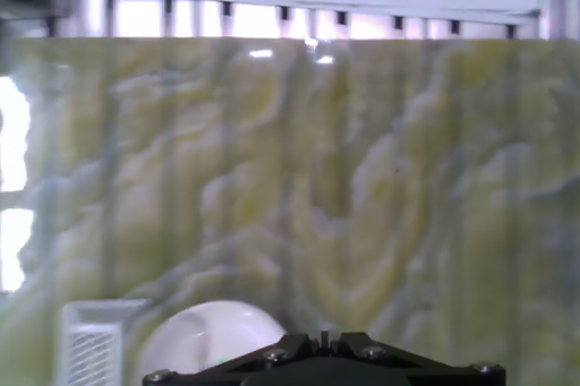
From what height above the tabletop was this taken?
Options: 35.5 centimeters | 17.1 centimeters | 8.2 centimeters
35.5 centimeters
